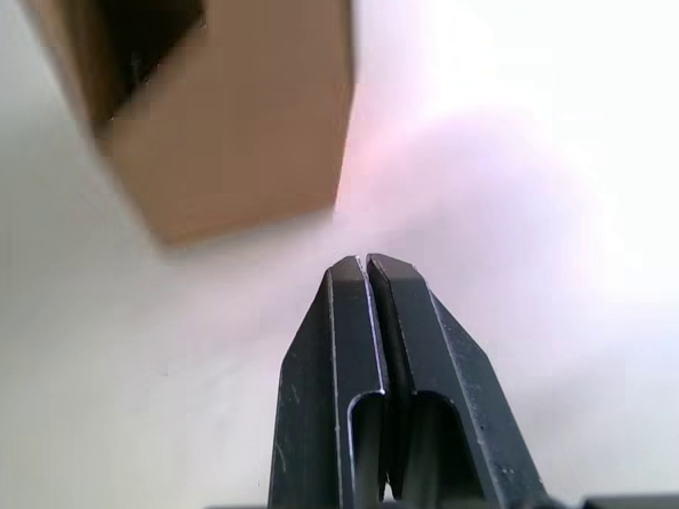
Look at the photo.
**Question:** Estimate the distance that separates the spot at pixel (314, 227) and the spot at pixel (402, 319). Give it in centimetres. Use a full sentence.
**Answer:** A string stretched from the spot at pixel (314, 227) to the spot at pixel (402, 319) would measure 9.5 cm.

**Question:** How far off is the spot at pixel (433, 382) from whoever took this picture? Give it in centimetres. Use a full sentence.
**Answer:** Measured from the camera, the spot at pixel (433, 382) is 6.1 cm away.

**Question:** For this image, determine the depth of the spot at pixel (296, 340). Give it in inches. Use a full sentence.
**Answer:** The estimated depth of the spot at pixel (296, 340) from the camera is 2.8 in.

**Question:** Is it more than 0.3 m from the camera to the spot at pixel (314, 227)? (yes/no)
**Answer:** No

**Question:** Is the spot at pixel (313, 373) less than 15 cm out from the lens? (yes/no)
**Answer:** Yes

